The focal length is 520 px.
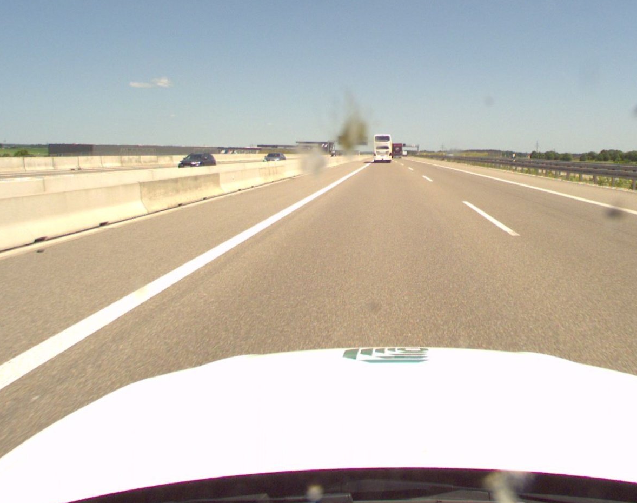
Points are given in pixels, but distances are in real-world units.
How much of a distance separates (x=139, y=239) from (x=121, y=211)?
10.5 ft

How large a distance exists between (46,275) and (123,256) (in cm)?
117

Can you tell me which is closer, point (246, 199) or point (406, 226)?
point (406, 226)

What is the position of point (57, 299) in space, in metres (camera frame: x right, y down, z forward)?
(-2.72, 0.45, 6.12)

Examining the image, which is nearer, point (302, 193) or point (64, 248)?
point (64, 248)

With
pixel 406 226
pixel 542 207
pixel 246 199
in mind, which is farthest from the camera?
pixel 246 199

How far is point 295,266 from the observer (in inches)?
288

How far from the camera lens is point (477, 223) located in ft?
34.9

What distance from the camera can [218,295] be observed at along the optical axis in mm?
6073

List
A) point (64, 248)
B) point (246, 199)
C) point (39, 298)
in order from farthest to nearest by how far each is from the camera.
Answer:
point (246, 199) > point (64, 248) > point (39, 298)

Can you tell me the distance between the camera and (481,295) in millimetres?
5592

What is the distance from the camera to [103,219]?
11.8m

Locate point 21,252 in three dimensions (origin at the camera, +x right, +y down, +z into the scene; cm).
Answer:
(-458, -7, 896)

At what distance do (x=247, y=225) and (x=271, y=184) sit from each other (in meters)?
14.3

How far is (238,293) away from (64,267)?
2.99 m

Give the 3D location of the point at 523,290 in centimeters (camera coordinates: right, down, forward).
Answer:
(225, 41, 569)

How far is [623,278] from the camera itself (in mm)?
5980

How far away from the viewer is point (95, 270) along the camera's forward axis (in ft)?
24.2

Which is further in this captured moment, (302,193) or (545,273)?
(302,193)

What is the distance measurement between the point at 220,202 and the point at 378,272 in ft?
35.8

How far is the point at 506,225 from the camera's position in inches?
406

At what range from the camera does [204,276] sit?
22.6 feet

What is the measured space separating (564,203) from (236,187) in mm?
12246
